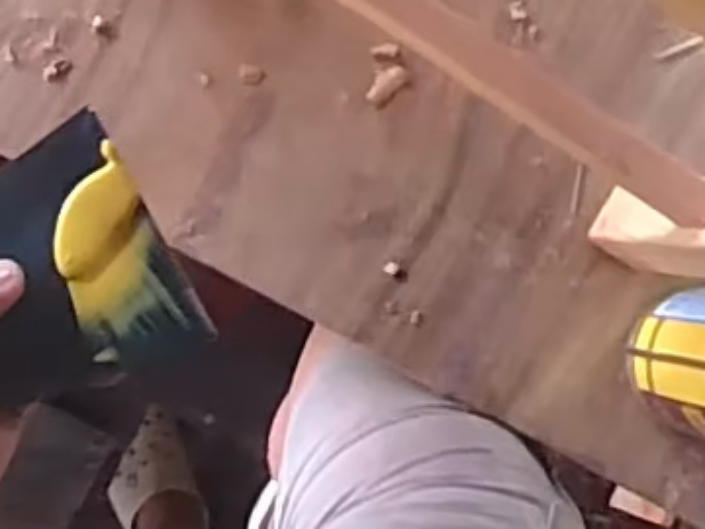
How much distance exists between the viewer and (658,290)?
2.588 feet

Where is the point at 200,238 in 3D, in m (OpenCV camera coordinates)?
(-0.102, -0.018, 0.728)

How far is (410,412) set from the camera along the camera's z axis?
78.6 centimetres

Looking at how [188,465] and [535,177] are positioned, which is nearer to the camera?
[535,177]

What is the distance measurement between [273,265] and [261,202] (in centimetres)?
4.3

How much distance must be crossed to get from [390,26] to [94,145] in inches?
9.12

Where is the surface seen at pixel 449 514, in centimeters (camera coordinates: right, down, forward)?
(6.1, 15.8, 70.6)

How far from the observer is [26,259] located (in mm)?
440

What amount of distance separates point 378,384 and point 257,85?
0.784 ft

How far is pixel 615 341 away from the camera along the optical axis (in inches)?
31.02

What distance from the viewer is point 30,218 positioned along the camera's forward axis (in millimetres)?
442

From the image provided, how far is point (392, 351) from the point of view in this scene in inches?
30.06

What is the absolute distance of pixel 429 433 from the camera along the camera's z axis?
2.471ft

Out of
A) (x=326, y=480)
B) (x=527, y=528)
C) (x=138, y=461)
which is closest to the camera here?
(x=527, y=528)

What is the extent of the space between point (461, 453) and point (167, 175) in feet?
0.881

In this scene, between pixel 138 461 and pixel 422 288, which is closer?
pixel 422 288

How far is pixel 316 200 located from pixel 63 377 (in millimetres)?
319

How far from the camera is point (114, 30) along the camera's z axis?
27.95 inches

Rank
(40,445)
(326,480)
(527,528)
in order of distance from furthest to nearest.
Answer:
1. (40,445)
2. (326,480)
3. (527,528)

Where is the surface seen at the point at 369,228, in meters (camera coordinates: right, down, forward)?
(0.011, -0.025, 0.752)

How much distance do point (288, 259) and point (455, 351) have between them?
0.134 metres

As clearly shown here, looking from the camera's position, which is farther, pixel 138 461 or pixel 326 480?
pixel 138 461

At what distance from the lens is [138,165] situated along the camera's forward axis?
0.719 m
